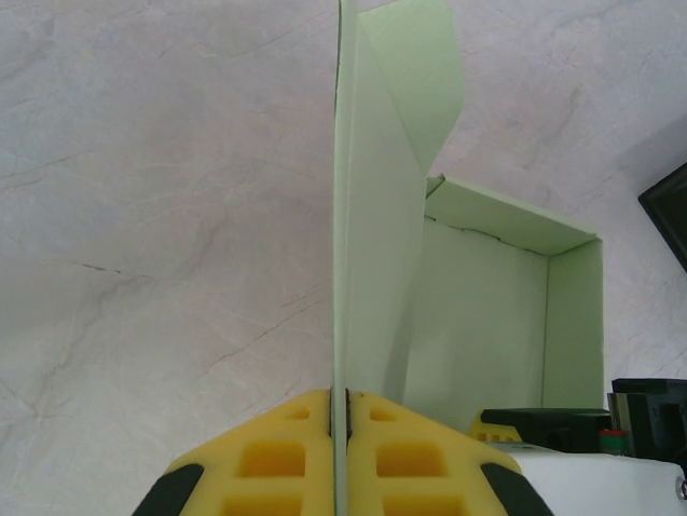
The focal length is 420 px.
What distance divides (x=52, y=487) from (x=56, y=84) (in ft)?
0.64

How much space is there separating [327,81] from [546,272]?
7.25 inches

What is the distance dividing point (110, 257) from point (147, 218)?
26mm

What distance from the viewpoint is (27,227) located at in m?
0.20

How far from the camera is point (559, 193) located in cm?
29.3

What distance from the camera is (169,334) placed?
0.669 feet

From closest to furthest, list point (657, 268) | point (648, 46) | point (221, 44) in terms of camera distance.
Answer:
point (221, 44), point (657, 268), point (648, 46)

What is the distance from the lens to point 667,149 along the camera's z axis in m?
0.34

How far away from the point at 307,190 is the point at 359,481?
0.20 meters

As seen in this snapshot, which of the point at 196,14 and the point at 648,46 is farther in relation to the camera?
the point at 648,46

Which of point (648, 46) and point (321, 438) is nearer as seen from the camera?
point (321, 438)

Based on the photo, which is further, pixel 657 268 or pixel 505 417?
pixel 657 268

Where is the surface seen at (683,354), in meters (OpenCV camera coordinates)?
(0.232, 0.066, 0.288)

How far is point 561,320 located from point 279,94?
0.711 feet

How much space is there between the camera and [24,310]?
0.19 metres

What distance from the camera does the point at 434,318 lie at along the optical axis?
0.24 meters

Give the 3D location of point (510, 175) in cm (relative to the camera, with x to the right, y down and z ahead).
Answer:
(11.2, -5.6, 28.5)

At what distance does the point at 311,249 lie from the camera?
0.23 metres

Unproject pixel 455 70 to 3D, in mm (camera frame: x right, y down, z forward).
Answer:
(45, -76, 171)

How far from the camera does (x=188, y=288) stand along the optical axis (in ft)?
0.69

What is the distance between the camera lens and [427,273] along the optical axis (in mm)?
250

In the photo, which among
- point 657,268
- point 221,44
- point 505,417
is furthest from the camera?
point 657,268
